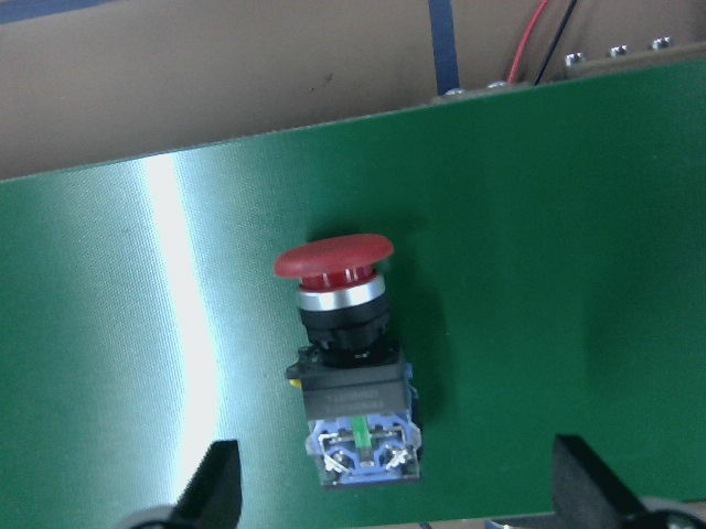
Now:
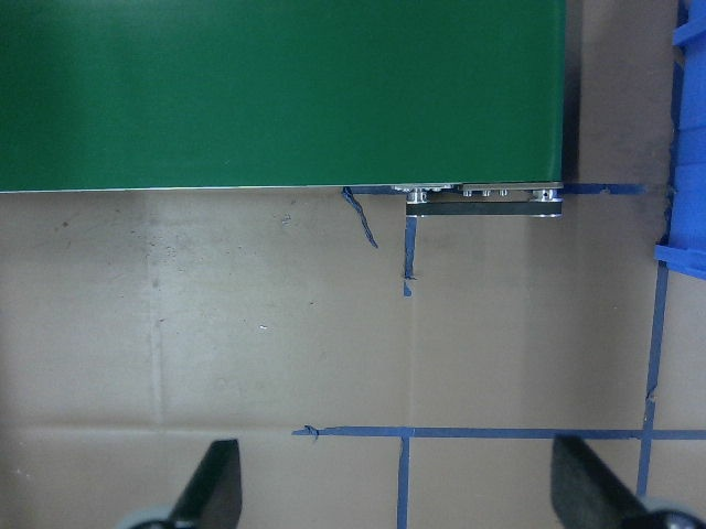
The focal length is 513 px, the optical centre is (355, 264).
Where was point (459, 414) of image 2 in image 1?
out of view
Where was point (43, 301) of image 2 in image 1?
out of view
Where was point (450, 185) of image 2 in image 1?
hidden
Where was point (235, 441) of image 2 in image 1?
on the gripper
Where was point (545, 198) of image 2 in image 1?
out of view
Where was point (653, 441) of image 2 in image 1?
out of view
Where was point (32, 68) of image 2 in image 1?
out of view
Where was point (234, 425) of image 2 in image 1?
out of view
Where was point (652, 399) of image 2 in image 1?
out of view
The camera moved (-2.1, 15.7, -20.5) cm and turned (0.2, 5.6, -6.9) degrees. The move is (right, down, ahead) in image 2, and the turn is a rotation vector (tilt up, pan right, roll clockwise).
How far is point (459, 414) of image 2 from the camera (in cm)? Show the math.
In image 1: out of view, so can't triangulate
Depth by eye: about 50.9 cm
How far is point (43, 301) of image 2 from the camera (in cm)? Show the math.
In image 1: out of view, so can't triangulate
Depth by eye: about 50.4 cm
